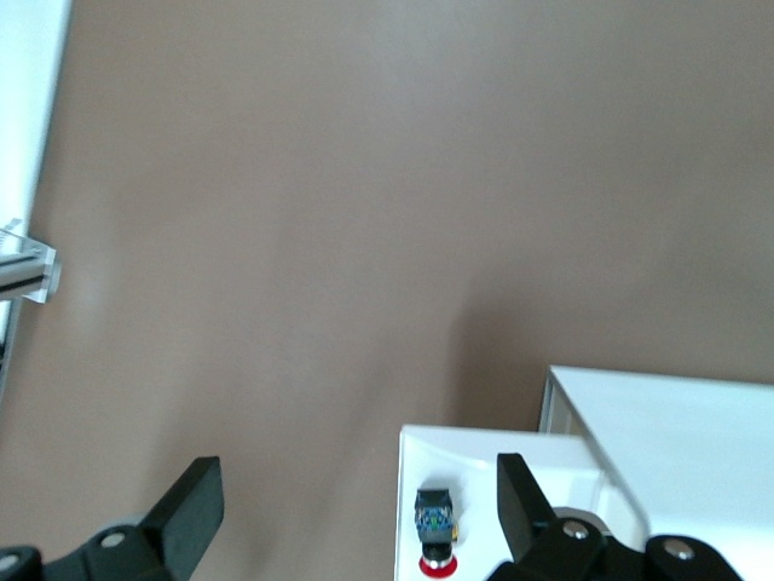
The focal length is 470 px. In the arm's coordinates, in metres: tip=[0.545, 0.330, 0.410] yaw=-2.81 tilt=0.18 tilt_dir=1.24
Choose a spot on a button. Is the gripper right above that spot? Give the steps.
Button: pixel (433, 528)
Spot straight below the gripper: (414, 255)
Error right in the picture ≈ 0.027 m
Error up in the picture ≈ -0.234 m
Picture right, in the arm's axes = (cos(yaw), sin(yaw)) = (cos(-2.81), sin(-2.81)) = (-0.946, -0.326)
Picture up, in the arm's axes = (-sin(yaw), cos(yaw)) = (0.326, -0.946)
Move = error right × picture right + error up × picture up = 0.027 × (-0.946, -0.326) + (-0.234) × (0.326, -0.946) = (-0.102, 0.213) m
New position = tip + move = (0.545, 0.330) + (-0.102, 0.213) = (0.443, 0.543) m
Distance to move = √((-0.102)² + 0.213²) = 0.236 m
Lined up (within 0.02 m)? 0.236 ≥ 0.02, so no
